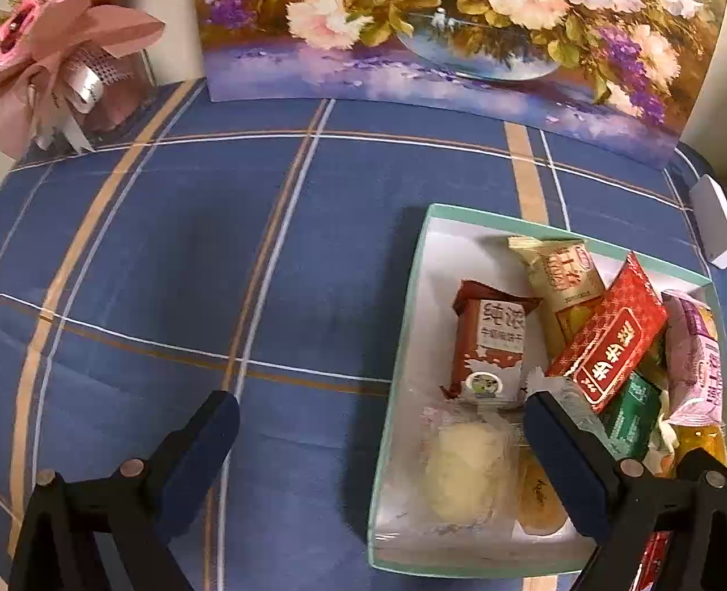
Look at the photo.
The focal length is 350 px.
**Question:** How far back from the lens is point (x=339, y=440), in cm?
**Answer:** Estimated at 20.0cm.

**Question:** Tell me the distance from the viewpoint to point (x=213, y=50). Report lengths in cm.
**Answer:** 30.5cm, roughly.

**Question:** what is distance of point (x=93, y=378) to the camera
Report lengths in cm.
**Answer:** Looks like 21.4cm.

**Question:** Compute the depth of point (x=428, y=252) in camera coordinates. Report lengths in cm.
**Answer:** Around 25.2cm.

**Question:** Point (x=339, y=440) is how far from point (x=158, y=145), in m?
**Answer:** About 0.375m, straight-line.

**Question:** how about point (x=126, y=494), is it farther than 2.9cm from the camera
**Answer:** yes

